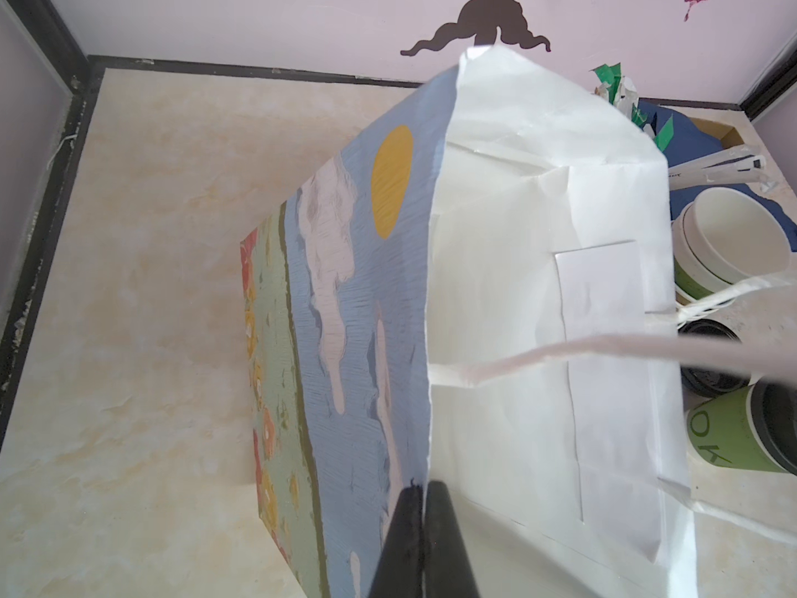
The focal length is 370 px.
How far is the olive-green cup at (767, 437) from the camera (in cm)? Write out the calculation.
Real size ≈ 7.9 cm
Opposite edges: (763, 470), (775, 383)
Size in the image = √((775 - 763)² + (470 - 383)²) = 88 px
Distance = focal length × real size / size in the image = 370 × 7.9 / 88 = 33.2 cm
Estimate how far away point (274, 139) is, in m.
0.504
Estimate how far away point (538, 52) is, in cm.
63.3
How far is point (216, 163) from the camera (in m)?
0.472
